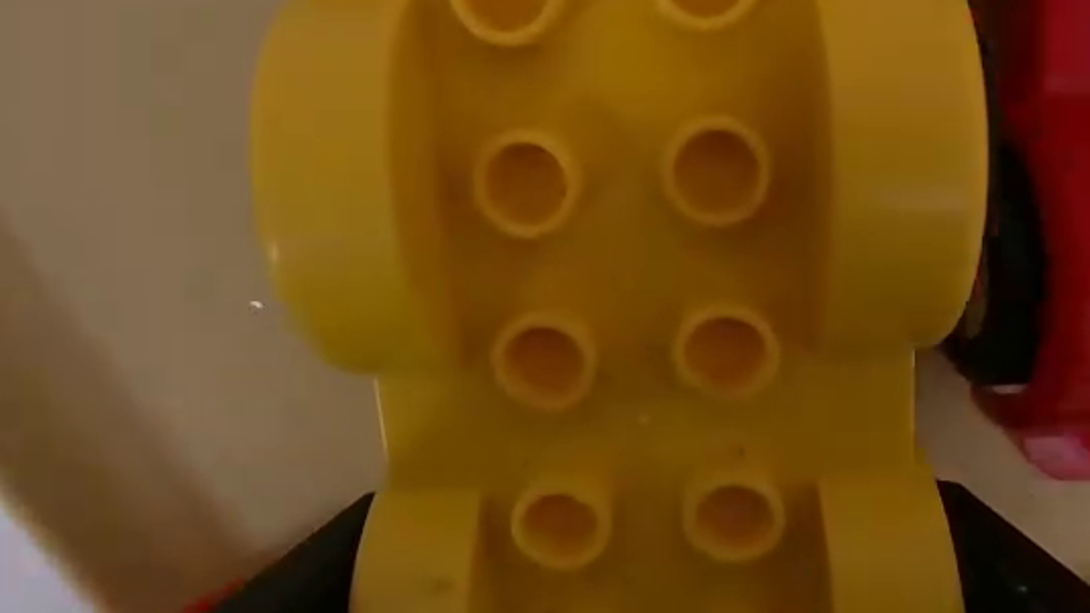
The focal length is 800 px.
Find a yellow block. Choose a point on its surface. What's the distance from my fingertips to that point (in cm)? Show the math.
Where the fingertips would meet: at (661, 532), depth ≈ 9.5 cm
Yellow block: at (620, 163), depth ≈ 6.8 cm
Forward = object depth - fingertip depth = 6.8 - 9.5 = -2.7 cm
Right of the fingertips ≈ -0.4 cm
Down from the fingertips ≈ -4.1 cm
Total distance = sqrt(forward^2 + right^2 + down^2) = sqrt((-2.7)^2 + (-0.4)^2 + (-4.1)^2) = 4.9 cm
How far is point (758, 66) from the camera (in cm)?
6.5
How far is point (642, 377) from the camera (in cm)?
7.3
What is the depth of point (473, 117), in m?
0.067
